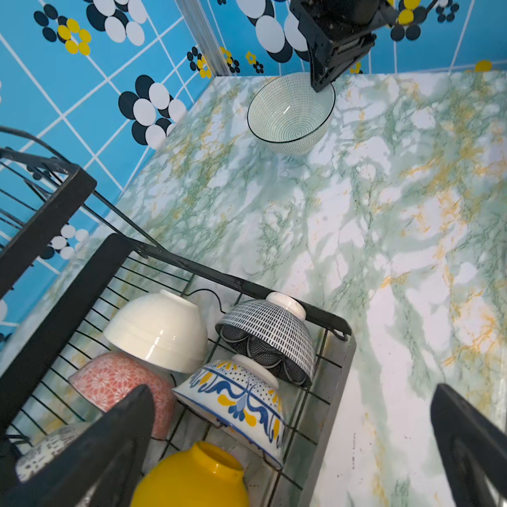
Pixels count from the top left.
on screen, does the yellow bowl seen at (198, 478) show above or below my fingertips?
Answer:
below
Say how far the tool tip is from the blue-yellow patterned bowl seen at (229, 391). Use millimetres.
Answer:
~163 millimetres
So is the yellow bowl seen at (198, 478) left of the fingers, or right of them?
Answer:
left
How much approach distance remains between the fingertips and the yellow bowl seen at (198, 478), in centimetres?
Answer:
~6.1 centimetres
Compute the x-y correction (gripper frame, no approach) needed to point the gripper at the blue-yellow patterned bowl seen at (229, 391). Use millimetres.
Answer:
left 47 millimetres, then down 124 millimetres
